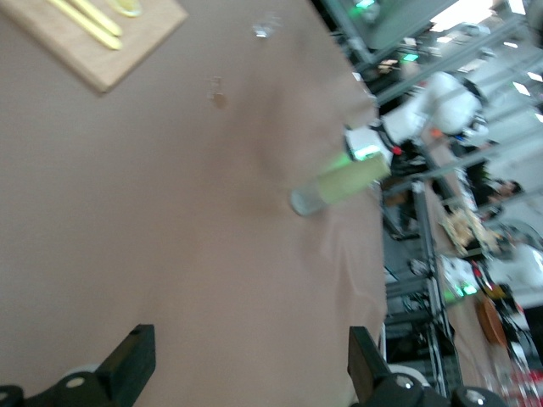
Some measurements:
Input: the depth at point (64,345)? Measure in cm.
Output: 34.6
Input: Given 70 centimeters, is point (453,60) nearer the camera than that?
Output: no
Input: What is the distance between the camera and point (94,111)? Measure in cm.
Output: 47.3
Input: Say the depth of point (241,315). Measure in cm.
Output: 54.5
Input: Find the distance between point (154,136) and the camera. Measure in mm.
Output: 541
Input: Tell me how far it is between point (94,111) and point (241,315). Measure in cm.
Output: 38.6
